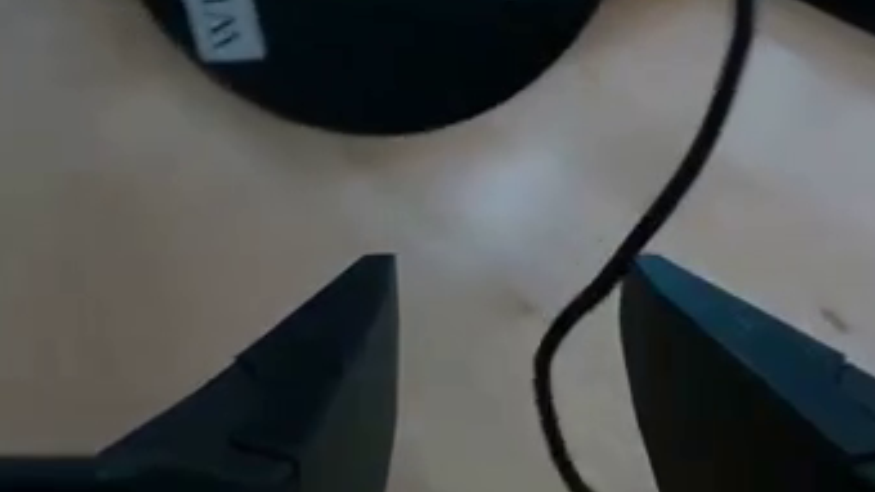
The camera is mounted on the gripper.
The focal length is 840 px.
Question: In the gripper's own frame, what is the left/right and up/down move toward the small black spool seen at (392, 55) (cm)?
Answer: Shift 1.5 centimeters to the left and 2.9 centimeters up.

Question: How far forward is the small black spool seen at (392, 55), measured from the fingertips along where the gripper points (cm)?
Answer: 1.0 centimeters from the fingertips.

